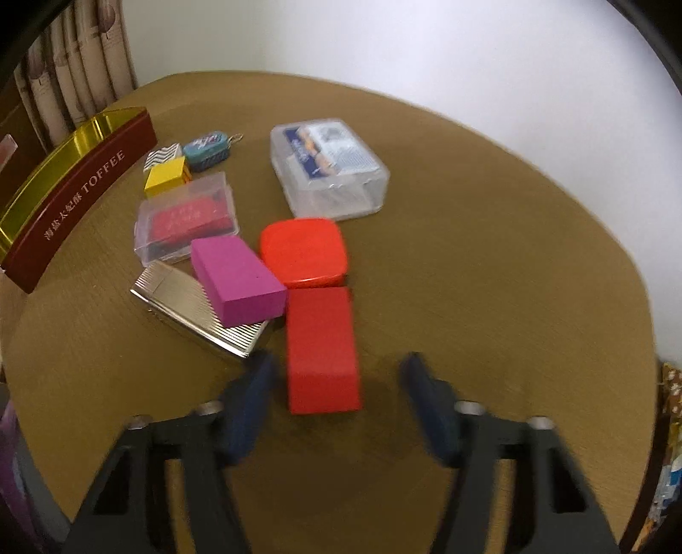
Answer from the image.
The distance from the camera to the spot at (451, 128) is 0.29 meters.
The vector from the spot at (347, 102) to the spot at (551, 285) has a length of 0.32 meters.
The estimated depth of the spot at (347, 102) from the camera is 0.29 meters.
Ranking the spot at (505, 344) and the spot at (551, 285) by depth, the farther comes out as the spot at (551, 285).
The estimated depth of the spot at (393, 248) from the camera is 0.17 meters.
